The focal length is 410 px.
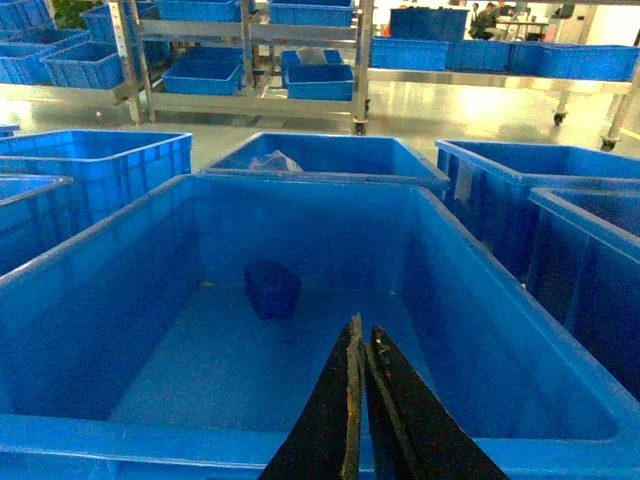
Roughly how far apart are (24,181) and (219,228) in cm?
24.8

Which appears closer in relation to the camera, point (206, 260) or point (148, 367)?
point (148, 367)

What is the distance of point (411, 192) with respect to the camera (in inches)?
20.58

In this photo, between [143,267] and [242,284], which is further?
[242,284]

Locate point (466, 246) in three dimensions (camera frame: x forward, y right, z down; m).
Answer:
(0.335, 0.114, -0.003)

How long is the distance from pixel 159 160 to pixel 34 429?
76.3 centimetres

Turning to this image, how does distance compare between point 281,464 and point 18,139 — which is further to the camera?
point 18,139

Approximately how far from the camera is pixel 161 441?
13.7 cm

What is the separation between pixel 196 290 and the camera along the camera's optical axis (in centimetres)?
55.5

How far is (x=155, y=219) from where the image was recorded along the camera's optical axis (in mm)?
428

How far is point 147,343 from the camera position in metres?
0.420

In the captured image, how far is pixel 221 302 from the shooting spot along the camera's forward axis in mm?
533

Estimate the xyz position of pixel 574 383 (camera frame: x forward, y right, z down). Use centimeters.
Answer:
(18.8, 11.5, 6.3)

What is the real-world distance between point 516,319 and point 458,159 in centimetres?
64.1

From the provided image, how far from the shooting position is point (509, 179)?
1.891 ft

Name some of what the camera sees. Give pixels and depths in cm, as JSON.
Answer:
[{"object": "large blue bin", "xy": [479, 301], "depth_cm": 30.2}]

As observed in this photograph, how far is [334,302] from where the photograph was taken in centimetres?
54.2

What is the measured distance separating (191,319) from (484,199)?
509mm
